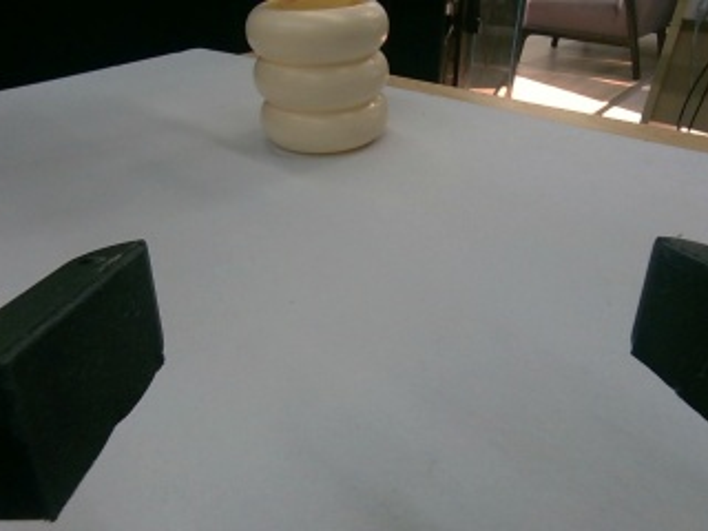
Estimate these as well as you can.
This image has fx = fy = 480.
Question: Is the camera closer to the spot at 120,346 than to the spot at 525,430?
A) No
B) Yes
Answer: B)

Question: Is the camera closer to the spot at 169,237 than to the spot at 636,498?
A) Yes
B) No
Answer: B)

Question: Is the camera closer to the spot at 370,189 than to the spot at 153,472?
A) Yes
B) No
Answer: B)

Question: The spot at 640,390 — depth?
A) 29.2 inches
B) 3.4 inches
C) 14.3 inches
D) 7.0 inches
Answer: D)

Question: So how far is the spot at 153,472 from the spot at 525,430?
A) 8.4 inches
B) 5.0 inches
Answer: B)

